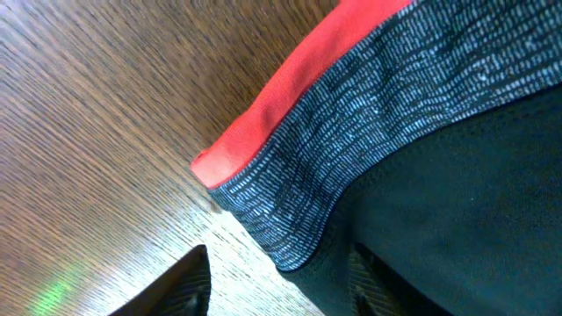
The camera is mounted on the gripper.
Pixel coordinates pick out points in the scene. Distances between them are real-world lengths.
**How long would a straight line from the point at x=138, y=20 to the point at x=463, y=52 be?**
It comes to 8.0 cm.

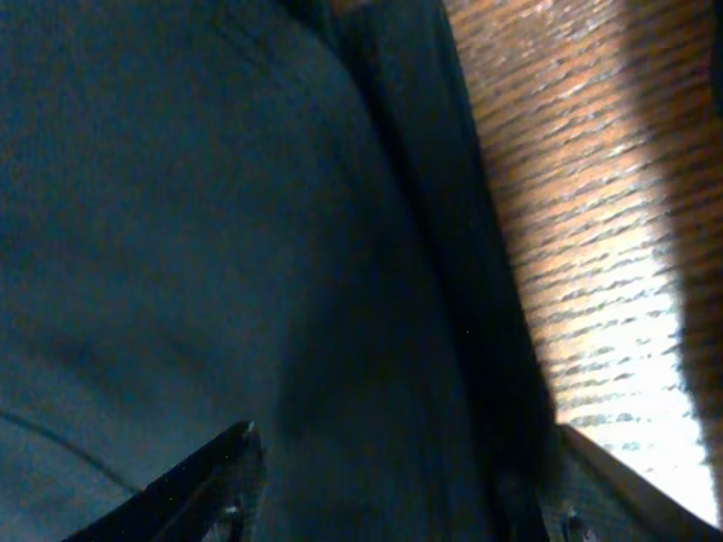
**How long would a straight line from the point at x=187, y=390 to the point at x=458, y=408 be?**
It comes to 6.1 cm.

